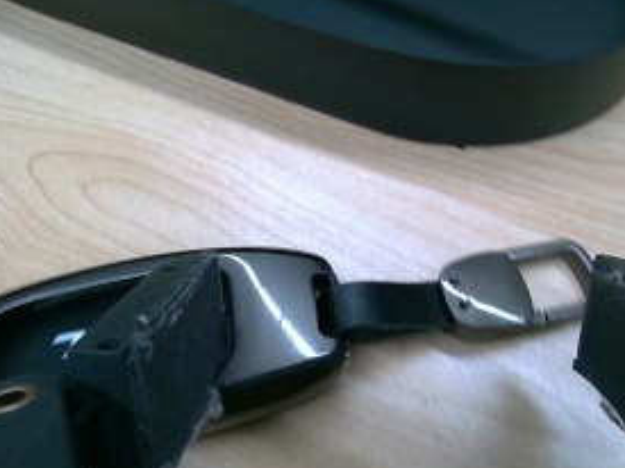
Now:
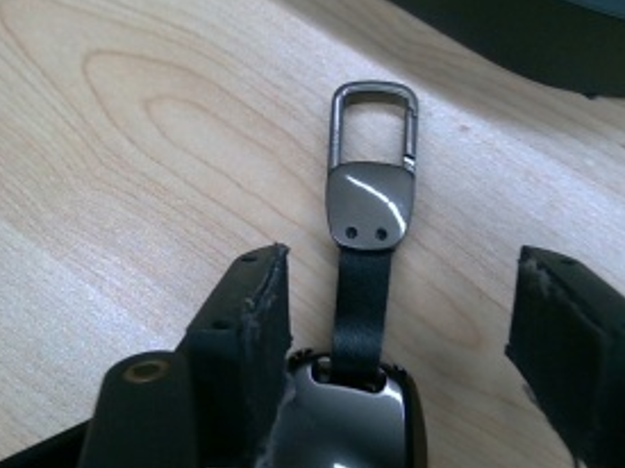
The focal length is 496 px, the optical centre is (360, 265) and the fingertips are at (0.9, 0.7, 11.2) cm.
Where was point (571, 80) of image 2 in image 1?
[442, 134]
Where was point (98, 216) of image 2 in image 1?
[24, 278]
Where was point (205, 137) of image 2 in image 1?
[136, 205]
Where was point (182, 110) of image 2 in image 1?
[116, 187]
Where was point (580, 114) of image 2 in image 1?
[457, 161]
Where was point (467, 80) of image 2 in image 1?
[361, 146]
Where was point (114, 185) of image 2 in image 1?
[45, 250]
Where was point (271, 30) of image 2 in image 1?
[195, 127]
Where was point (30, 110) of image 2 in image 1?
out of view
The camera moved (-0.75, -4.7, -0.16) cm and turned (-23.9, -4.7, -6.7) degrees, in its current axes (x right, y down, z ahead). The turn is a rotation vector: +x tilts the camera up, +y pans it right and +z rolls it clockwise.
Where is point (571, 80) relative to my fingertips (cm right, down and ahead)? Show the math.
Match in image 1: (442, 134)
Lens distortion: small
Corrected for the turn = (442, 134) rotated by (23.9, 4.7, 6.7) degrees = (543, -121)
Disparity in y = -121 − 80 = -201 px
Pixels from centre = -121 − 265 = -386 px
Depth = (focal length × move down − pixels from centre × move ahead) / disparity = (496 × (-4.7) − (-386) × (-0.16)) / (-201) = (-2331.2 − 61.76) / (-201) = -2392.96 / (-201) = 11.9 cm
Right of the camera = (x − centre x) × depth / focal length = (571 − 360) × 11.9 / 496 = 5.1 cm
Down from the camera = (y − centre y) × depth / focal length = (80 − 265) × 11.9 / 496 = -4.4 cm
From the fingertips = (right, down, depth) − fingertips = (5.1, -4.4, 11.9) − (0.9, 0.7, 11.2) = (4.2, -5.1, 0.7) cm
Would closing now pinch that exact spot? no
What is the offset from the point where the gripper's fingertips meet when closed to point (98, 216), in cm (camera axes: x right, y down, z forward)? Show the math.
Match in image 1: (24, 278)
Lens distortion: small
Corrected for the turn = (24, 278) rotated by (23.9, 4.7, 6.7) degrees = (65, 25)
Disparity in y = 25 − 216 = -191 px
Pixels from centre = 25 − 265 = -240 px
Depth = (focal length × move down − pixels from centre × move ahead) / disparity = (496 × (-4.7) − (-240) × (-0.16)) / (-191) = (-2331.2 − 38.4) / (-191) = -2369.6 / (-191) = 12.4 cm
Right of the camera = (x − centre x) × depth / focal length = (98 − 360) × 12.4 / 496 = -6.6 cm
Down from the camera = (y − centre y) × depth / focal length = (216 − 265) × 12.4 / 496 = -1.2 cm
From the fingertips = (right, down, depth) − fingertips = (-6.6, -1.2, 12.4) − (0.9, 0.7, 11.2) = (-7.5, -1.9, 1.2) cm
Would closing now pinch that exact spot? no
